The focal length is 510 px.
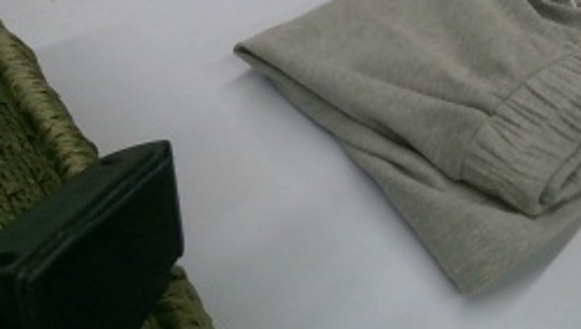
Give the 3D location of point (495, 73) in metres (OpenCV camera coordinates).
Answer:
(0.111, -0.049, 0.258)

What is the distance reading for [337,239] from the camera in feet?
0.793

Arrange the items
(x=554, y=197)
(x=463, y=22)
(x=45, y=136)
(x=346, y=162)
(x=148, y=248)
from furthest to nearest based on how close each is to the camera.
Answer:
1. (x=463, y=22)
2. (x=346, y=162)
3. (x=554, y=197)
4. (x=45, y=136)
5. (x=148, y=248)

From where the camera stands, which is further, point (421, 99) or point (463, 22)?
point (463, 22)

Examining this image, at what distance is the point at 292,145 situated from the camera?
0.902 feet

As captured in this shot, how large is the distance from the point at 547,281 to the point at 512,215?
4.0 cm

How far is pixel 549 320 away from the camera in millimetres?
215

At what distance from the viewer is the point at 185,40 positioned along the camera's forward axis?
1.064ft

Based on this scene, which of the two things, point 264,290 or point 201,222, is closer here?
point 264,290

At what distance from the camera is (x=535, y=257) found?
232 millimetres

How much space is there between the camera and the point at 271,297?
22.7 cm

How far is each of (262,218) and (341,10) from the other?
148 millimetres

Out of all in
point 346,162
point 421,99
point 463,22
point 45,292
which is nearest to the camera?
point 45,292

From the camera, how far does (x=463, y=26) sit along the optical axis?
11.34 inches

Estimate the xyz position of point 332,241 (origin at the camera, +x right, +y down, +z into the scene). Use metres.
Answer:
(0.020, 0.036, 0.241)

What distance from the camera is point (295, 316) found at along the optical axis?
0.222m

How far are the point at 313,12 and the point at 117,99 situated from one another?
4.94 inches

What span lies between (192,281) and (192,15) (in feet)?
0.601

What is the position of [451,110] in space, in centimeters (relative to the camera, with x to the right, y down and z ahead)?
(7.9, -2.6, 24.1)

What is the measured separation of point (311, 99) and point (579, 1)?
195 millimetres

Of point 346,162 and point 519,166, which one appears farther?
point 346,162

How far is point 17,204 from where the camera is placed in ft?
0.800

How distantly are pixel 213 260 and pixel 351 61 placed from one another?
0.435ft
